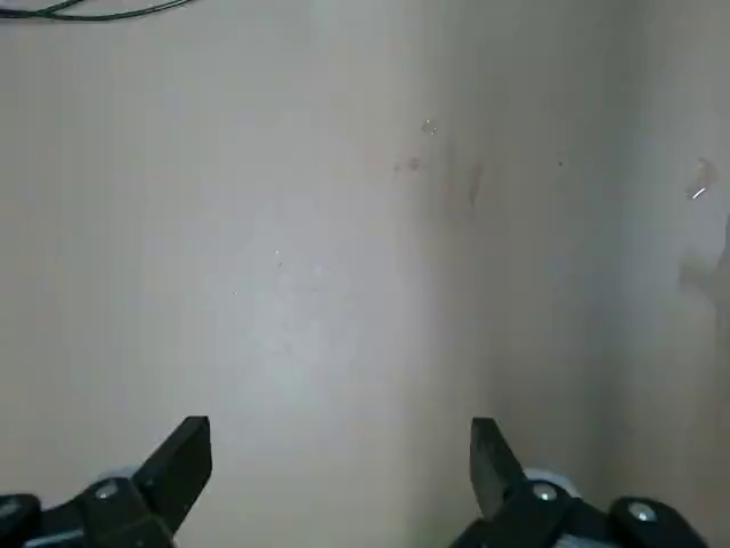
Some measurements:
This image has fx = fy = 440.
Could you check if the spot at pixel (455, 48) is closer to the camera than 0.8 m?
Answer:
Yes
So how far away from us is the spot at pixel (511, 147) in this picture, in m?
Answer:
0.57 m
how far apart the spot at pixel (603, 246) and the spot at pixel (511, 147)
[m]
Answer:
0.18 m
